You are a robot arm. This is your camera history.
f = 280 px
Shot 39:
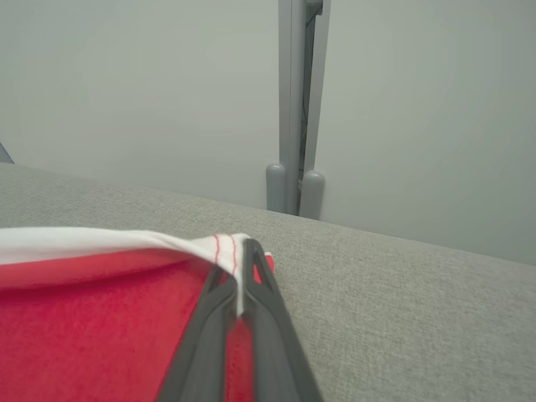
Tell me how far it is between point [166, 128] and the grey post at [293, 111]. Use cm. 27.7 centimetres or so.
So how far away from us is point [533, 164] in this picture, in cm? I'd say 39.8 centimetres.
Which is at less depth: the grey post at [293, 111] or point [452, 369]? The closer one is point [452, 369].
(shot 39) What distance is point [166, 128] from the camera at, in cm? Maybe 58.2 centimetres.
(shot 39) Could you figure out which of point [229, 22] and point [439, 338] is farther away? Looks like point [229, 22].
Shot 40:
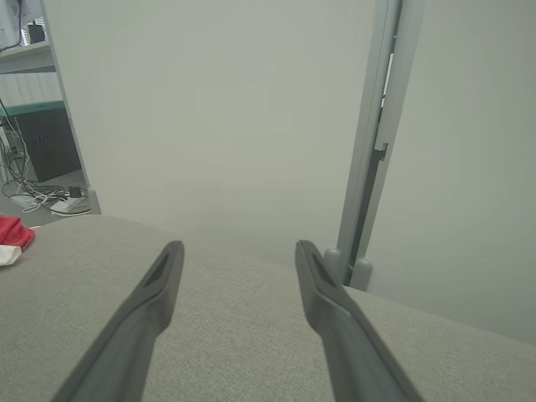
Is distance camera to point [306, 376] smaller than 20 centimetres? no
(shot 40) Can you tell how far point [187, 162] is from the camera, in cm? It's about 80.8 centimetres away.
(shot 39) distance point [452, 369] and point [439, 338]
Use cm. That's roughly 1.6 centimetres.
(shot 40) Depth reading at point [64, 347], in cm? Its depth is about 24.3 centimetres.
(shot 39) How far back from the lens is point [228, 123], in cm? About 52.9 centimetres from the camera.
